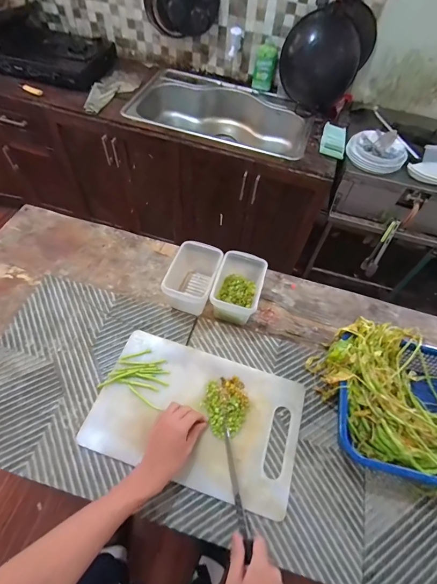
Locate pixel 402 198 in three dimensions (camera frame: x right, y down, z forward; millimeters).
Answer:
(751, -382, 1274)

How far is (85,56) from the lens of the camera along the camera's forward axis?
4.912 ft

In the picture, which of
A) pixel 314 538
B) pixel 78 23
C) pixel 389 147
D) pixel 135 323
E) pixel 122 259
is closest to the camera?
pixel 314 538

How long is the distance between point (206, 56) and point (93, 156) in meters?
0.75

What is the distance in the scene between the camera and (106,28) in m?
1.62

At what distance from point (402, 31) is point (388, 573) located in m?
1.80

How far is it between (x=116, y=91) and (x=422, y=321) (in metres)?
1.61

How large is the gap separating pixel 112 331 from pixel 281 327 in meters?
0.40

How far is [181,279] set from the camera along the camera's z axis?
0.81 metres

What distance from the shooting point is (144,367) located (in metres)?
0.67

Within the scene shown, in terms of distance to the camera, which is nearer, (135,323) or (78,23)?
(135,323)

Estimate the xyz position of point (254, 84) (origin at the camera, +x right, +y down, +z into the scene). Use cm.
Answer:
(17.9, -104.0, 157.1)

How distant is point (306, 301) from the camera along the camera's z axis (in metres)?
0.79

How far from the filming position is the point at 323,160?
1.30 metres

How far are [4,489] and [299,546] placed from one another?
134.8 centimetres

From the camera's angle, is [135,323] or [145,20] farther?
[145,20]

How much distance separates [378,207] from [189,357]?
3.631 feet

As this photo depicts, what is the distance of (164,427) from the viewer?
0.54m

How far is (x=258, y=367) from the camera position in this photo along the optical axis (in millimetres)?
689

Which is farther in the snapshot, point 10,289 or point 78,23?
point 78,23

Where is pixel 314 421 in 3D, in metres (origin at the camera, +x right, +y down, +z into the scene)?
(0.194, 0.262, 0.632)

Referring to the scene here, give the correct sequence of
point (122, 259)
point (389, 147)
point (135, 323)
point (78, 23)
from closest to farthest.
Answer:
point (135, 323) → point (122, 259) → point (389, 147) → point (78, 23)

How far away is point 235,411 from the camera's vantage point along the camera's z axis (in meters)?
0.62
